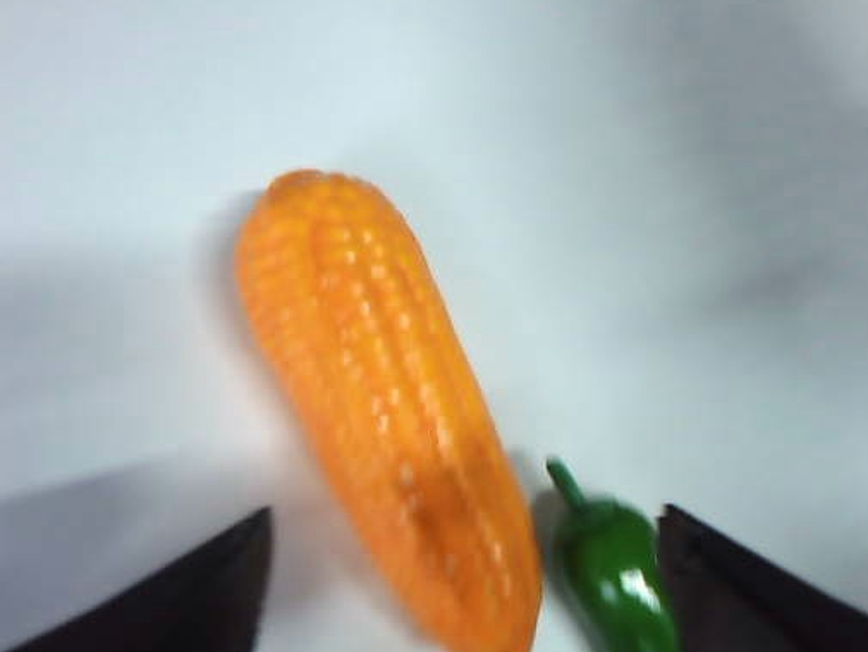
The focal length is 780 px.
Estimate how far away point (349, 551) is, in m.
0.218
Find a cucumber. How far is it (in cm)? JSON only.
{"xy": [633, 625], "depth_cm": 20.8}
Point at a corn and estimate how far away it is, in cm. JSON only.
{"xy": [384, 479], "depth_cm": 18.9}
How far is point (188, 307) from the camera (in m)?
0.220
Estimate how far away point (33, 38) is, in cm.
22.5
